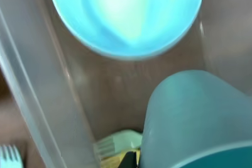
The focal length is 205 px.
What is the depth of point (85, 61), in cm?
22.3
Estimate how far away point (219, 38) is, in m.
0.239
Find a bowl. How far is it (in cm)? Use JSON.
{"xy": [126, 7], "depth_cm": 19.9}
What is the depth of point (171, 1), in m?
0.192
